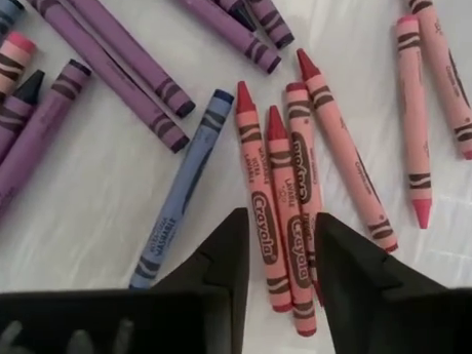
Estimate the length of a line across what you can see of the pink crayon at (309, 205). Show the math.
True span ≈ 9.0 cm
Endpoints: (296, 82), (319, 296)
Span in the image = √((319 - 296)² + (296 - 82)²) = 215 px
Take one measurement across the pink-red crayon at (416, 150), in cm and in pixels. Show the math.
True span ≈ 9.5 cm
Endpoints: (406, 15), (423, 228)
Span in the image = √((423 - 406)² + (228 - 15)²) = 214 px
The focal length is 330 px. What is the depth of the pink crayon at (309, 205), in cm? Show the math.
Depth = focal length · true span / span in the image = 330 · 9.0 / 215 = 13.8 cm
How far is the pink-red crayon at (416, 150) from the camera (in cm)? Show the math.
Depth = focal length · true span / span in the image = 330 · 9.5 / 214 = 14.6 cm
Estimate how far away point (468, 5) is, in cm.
16.0
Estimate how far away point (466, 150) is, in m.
0.153
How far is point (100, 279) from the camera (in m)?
0.129
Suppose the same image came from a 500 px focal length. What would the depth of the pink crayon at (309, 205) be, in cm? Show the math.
Depth = focal length · true span / span in the image = 500 · 9.0 / 215 = 20.9 cm
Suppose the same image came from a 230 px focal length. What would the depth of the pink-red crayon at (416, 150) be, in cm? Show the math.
Depth = focal length · true span / span in the image = 230 · 9.5 / 214 = 10.2 cm
